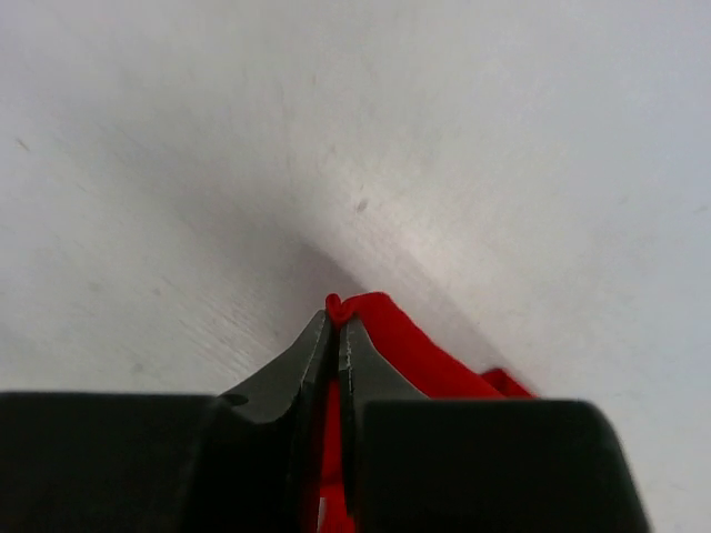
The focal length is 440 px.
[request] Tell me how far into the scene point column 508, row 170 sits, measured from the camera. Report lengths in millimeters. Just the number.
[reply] 255
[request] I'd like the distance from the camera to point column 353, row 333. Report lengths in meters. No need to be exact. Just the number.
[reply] 0.12
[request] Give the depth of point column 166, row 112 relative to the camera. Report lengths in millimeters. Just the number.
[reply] 227
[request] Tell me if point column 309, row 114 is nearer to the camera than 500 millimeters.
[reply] Yes.
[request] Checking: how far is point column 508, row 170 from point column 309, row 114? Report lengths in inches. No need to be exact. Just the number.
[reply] 5
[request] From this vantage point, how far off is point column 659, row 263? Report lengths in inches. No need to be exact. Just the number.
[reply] 11
